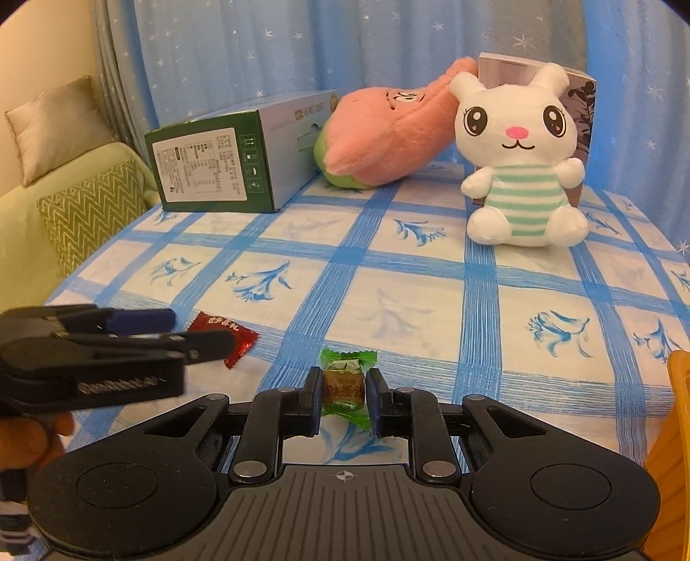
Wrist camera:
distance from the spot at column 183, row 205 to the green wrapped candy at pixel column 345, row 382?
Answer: Around 39.5cm.
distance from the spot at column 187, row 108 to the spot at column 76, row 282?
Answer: Around 86.4cm.
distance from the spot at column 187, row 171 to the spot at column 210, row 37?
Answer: Around 66.3cm.
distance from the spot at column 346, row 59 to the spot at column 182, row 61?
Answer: Around 62.7cm.
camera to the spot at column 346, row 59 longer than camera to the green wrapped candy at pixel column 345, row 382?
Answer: yes
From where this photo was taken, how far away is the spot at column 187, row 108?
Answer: It's 87.3cm away.
